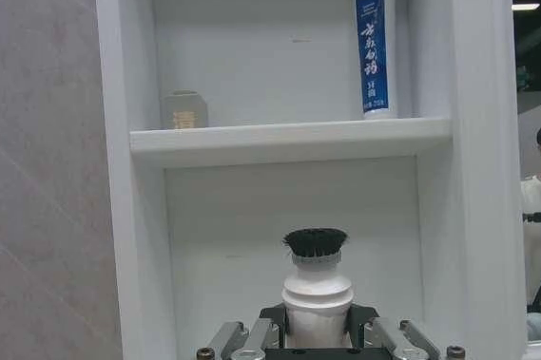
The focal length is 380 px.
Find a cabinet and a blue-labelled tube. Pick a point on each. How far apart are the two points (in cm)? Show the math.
Cabinet: pixel (279, 140), depth ≈ 29.3 cm
Blue-labelled tube: pixel (372, 54), depth ≈ 35.0 cm
Difference across the image ≈ 12.7 cm
Depth difference = 35.0 - 29.3 = 5.7 cm
Distance = √(difference across the image² + depth difference²) = √(12.7² + 5.7²) = 13.9 cm
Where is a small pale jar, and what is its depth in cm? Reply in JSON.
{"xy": [183, 110], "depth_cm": 32.0}
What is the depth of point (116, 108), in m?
0.274
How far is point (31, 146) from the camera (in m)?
0.356
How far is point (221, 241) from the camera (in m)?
0.381
